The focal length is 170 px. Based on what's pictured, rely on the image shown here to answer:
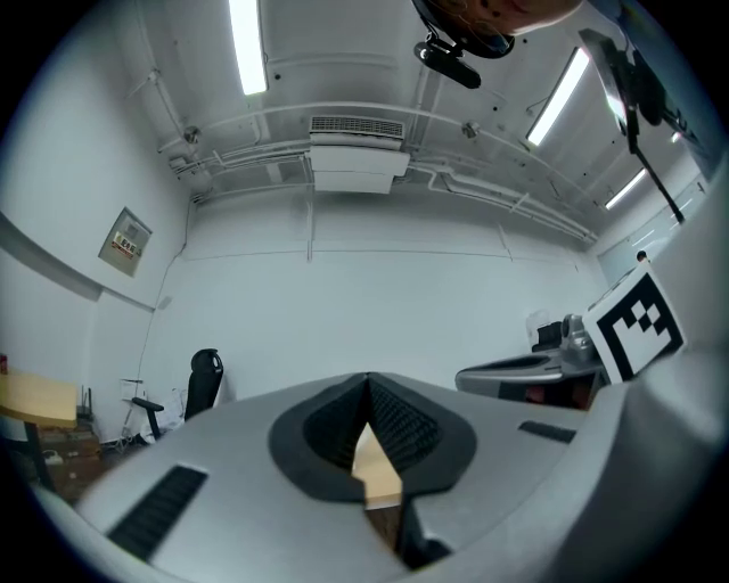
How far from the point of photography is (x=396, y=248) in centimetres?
164.9

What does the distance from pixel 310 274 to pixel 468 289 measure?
4.992 feet

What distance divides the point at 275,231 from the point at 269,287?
625mm

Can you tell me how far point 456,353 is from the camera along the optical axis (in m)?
1.325

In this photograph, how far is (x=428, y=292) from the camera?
150.9cm

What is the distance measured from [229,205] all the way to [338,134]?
1.595 meters

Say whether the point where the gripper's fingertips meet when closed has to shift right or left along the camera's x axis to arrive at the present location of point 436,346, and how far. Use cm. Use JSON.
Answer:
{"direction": "right", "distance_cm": 58.7}

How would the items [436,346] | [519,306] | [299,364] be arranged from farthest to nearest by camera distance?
1. [519,306]
2. [436,346]
3. [299,364]

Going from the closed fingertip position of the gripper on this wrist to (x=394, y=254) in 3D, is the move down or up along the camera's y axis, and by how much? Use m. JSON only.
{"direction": "up", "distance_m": 0.401}

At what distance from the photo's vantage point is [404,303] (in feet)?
4.743

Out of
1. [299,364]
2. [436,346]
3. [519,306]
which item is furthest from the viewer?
[519,306]

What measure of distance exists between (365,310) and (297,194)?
62.99 inches

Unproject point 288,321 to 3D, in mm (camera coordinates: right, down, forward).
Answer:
(-611, 251, 1292)

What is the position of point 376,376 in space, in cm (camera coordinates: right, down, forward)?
(0.7, 5.5, 10.2)

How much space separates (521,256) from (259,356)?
3199 mm

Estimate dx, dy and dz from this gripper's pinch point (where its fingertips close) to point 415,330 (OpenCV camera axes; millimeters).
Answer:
(403, 281, 1257)

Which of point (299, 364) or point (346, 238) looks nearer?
point (299, 364)

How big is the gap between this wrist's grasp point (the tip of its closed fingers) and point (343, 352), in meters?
1.229

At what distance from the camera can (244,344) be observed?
1182 millimetres

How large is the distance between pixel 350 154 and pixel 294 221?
2.836ft

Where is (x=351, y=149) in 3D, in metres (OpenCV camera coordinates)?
(-0.121, -1.224, 1.241)

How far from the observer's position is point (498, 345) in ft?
4.530

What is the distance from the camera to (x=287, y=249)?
1528 mm

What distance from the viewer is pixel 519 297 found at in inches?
63.44

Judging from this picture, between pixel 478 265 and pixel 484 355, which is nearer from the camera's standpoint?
pixel 484 355

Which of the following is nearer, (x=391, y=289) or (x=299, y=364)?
(x=299, y=364)

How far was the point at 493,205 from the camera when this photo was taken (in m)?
2.202
